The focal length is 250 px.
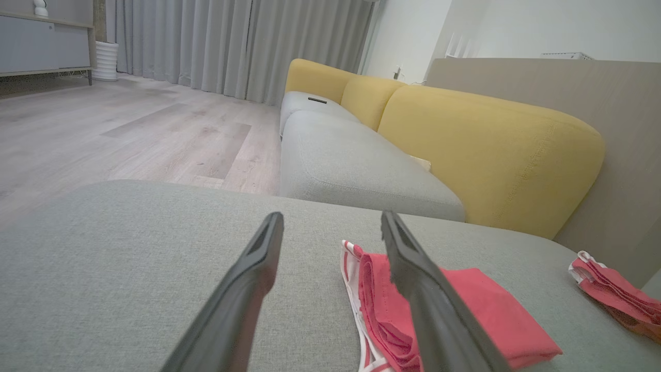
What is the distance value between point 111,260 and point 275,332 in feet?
0.596

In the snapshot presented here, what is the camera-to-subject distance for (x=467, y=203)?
33.89 inches

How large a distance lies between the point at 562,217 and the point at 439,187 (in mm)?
403

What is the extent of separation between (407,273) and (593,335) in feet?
1.410

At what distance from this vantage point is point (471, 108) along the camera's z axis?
945 mm

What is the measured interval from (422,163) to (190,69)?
3.429 m

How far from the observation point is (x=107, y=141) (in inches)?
51.06

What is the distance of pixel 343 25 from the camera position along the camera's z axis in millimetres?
3301

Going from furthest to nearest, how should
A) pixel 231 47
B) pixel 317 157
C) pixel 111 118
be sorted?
pixel 231 47
pixel 111 118
pixel 317 157

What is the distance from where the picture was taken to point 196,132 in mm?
1772

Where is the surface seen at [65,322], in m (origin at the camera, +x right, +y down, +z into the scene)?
(-0.207, 0.098, 0.184)

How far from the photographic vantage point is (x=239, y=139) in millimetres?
1893

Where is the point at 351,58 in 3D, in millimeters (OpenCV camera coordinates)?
(293, -1941, 3503)

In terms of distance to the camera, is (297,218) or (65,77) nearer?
(297,218)

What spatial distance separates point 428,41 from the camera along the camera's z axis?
184.7cm

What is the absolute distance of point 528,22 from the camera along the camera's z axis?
1374mm

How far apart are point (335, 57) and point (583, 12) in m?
2.837

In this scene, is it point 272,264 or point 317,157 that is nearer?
point 272,264

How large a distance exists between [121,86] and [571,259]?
11.537 ft

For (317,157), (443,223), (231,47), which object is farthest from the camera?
(231,47)

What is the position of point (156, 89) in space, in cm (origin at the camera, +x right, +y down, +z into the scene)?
(-190.8, -118.1, 270.3)

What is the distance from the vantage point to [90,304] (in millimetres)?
201
